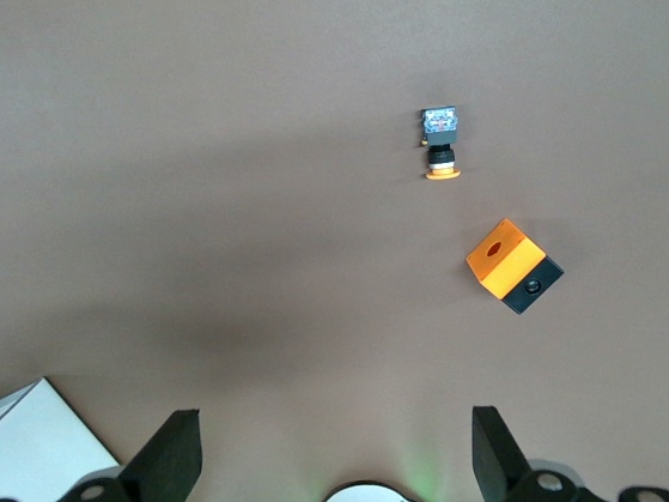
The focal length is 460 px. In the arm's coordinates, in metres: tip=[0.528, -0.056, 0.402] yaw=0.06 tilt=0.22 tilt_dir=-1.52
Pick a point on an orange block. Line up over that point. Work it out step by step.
Orange block: at (505, 256)
Going straight down, the gripper lands at: (354, 182)
Error right in the picture ≈ 0.168 m
Error up in the picture ≈ -0.072 m
Picture right, in the arm's axes = (cos(yaw), sin(yaw)) = (cos(0.06), sin(0.06)) = (0.998, 0.060)
Picture up, in the arm's axes = (-sin(yaw), cos(yaw)) = (-0.060, 0.998)
Move = error right * picture right + error up * picture up = 0.168 * (0.998, 0.060) + (-0.072) * (-0.060, 0.998) = (0.172, -0.062) m
Target = tip + move = (0.528, -0.056) + (0.172, -0.062) = (0.700, -0.118) m
Distance to move = sqrt(0.172^2 + (-0.062)^2) = 0.183 m
Lined up to begin with (within 0.02 m)? 0.183 >= 0.02, so no
